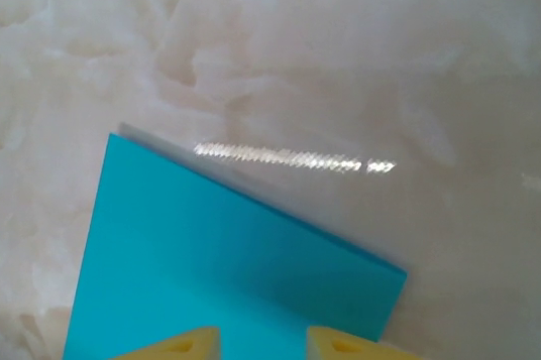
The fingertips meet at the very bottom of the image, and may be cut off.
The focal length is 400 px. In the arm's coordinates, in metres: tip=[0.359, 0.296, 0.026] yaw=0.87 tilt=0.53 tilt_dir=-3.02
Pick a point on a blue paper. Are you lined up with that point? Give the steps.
Blue paper: pixel (186, 255)
Going straight down, the gripper lands at: (286, 320)
Offset right in the picture ≈ -0.031 m
Offset up in the picture ≈ 0.015 m
Picture right, in the arm's axes = (cos(yaw), sin(yaw)) = (cos(0.87), sin(0.87)) = (0.645, 0.764)
Picture up, in the arm's axes = (-sin(yaw), cos(yaw)) = (-0.764, 0.645)
Move = offset right · picture right + offset up · picture up = -0.031 · (0.645, 0.764) + 0.015 · (-0.764, 0.645) = (-0.031, -0.014) m
New position = tip + move = (0.359, 0.296) + (-0.031, -0.014) = (0.328, 0.282) m
Distance to move = √((-0.031)² + (-0.014)²) = 0.034 m
Lined up (within 0.02 m)? 0.034 ≥ 0.02, so no
